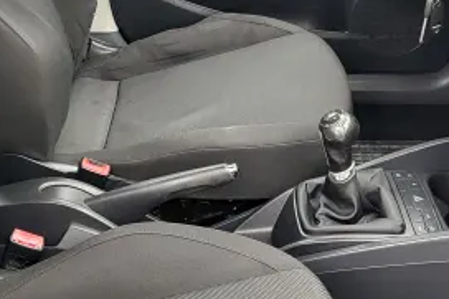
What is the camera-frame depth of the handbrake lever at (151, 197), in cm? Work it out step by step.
Edge pixels: (98, 214), (238, 169)
True size across the line of sight ≈ 18.6 cm
Size in the image = √((238 - 98)² + (214 - 169)²) = 147 px
Focal length ≈ 700 px
Distance from the camera = focal length · true size / size in the image = 700 · 18.6 / 147 = 88.6 cm
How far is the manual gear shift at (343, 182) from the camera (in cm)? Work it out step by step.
Edge pixels: (339, 109), (339, 236)
True size across the line of sight ≈ 15.6 cm
Size in the image = 236 - 109 = 127 px
Distance from the camera = focal length · true size / size in the image = 700 · 15.6 / 127 = 86.0 cm
